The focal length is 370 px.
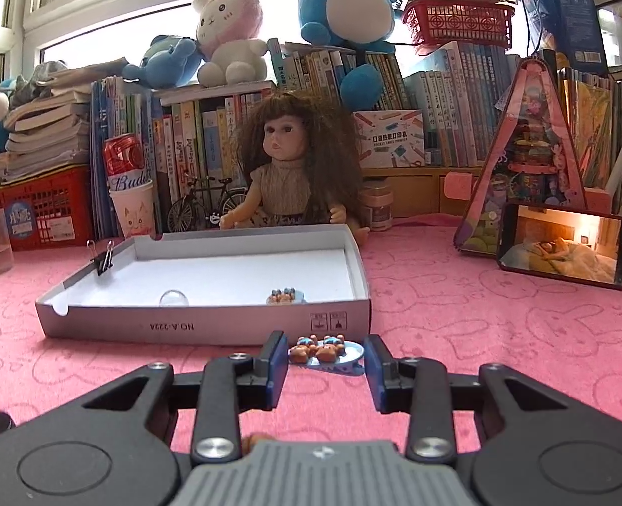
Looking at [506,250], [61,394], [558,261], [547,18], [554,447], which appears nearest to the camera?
[554,447]

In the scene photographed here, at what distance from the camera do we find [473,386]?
83mm

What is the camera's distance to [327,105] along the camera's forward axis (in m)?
0.517

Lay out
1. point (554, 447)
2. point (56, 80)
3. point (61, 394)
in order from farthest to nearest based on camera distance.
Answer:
point (56, 80) > point (61, 394) > point (554, 447)

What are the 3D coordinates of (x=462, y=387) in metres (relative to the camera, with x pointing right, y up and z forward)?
(0.037, -0.034, 0.083)

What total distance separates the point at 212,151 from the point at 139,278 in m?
0.310

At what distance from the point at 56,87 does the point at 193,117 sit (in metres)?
0.353

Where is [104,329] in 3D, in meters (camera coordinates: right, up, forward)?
(-0.176, -0.065, 0.277)

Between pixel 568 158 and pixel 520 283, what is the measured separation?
16.3 cm

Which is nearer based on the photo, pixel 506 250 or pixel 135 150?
pixel 506 250

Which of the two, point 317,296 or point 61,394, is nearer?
point 61,394

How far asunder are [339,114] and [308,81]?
0.511 feet

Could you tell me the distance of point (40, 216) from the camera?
60.3 cm

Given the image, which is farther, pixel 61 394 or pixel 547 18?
pixel 547 18

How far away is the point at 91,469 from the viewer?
0.045 meters

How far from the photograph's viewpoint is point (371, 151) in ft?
1.965

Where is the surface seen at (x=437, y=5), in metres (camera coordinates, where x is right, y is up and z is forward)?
(0.230, 0.459, 0.551)

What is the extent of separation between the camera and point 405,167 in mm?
601

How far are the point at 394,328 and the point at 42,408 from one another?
0.281 meters

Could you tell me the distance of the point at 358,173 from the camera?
20.89 inches

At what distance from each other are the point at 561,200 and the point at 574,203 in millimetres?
19

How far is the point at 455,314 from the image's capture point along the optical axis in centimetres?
30.5

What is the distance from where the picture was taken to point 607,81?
48.9 centimetres
